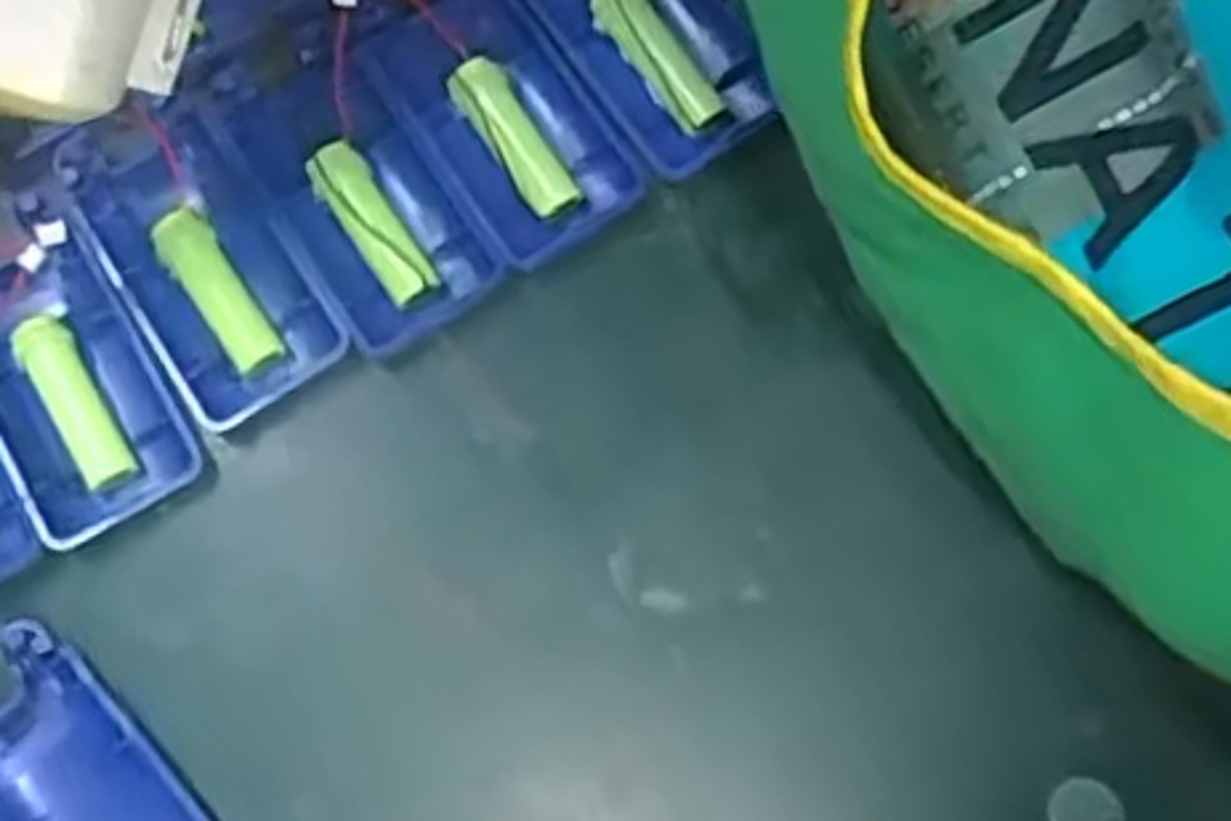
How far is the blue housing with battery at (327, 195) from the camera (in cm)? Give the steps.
Endpoints: (254, 52), (445, 327)
True span ≈ 9.5 cm
Apparent span = √((445 − 254)² + (327 − 52)²) = 335 px
Focal length ≈ 1570 px
Distance from the camera = focal length × true span / apparent span = 1570 × 9.5 / 335 = 44.5 cm
